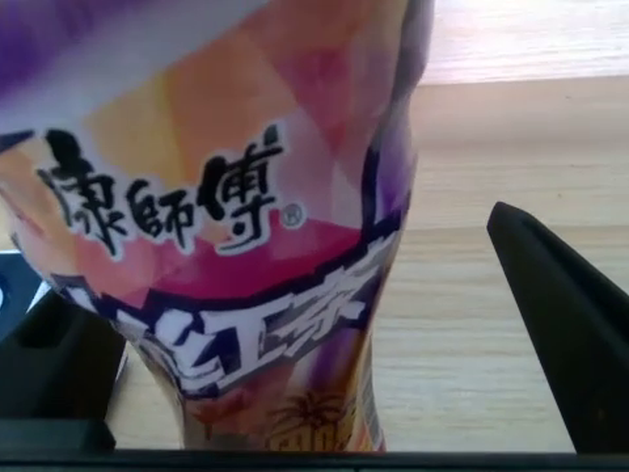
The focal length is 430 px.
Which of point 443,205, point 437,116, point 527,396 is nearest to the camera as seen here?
point 527,396

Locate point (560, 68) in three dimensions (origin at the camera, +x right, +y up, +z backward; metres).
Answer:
(0.225, 0.154, -0.403)

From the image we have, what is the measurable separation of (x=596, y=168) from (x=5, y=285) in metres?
0.336

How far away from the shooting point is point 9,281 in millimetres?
141

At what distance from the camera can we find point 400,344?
192 mm

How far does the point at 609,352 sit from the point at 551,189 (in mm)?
230

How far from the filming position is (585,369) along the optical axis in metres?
0.084

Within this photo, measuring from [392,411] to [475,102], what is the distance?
0.994 feet

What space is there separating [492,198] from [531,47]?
0.677 ft

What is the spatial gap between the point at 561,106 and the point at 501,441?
308 millimetres

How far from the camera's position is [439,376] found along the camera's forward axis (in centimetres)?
17.8

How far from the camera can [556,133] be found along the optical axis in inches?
13.15

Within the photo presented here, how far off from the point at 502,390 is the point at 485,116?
0.258 m

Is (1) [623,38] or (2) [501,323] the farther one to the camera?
(1) [623,38]

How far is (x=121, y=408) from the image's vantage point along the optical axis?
0.172 metres

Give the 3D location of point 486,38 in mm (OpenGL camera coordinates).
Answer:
(154, 178, -393)

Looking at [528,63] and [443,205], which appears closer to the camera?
[443,205]

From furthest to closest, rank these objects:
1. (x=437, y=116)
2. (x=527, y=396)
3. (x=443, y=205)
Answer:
(x=437, y=116), (x=443, y=205), (x=527, y=396)

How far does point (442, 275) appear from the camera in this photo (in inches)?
8.77

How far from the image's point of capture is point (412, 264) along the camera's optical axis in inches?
9.11

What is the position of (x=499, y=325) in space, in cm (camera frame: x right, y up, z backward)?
(8.3, -4.0, -19.6)

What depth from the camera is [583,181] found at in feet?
0.931
